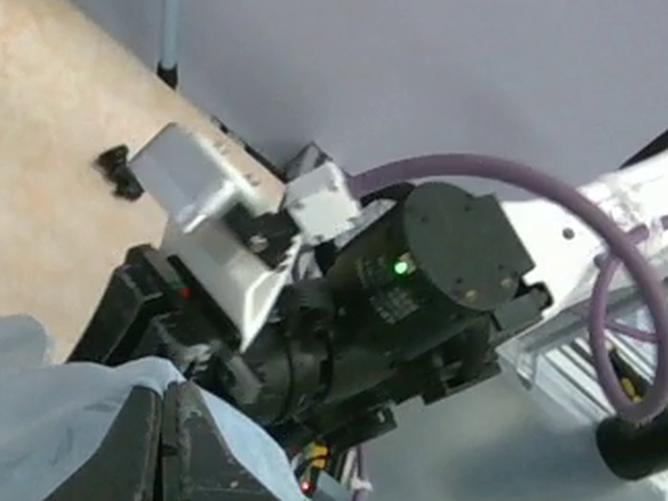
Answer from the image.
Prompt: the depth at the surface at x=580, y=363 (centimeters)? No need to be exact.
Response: 100 centimeters

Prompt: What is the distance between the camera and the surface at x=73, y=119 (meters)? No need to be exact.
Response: 0.68 meters

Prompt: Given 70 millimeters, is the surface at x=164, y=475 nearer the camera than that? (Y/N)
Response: N

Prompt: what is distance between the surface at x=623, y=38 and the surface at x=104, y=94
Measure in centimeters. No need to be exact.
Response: 41 centimeters

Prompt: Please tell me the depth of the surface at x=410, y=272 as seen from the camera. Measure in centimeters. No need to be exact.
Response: 34 centimeters

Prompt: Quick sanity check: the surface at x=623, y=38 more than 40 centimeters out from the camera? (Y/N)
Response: Y

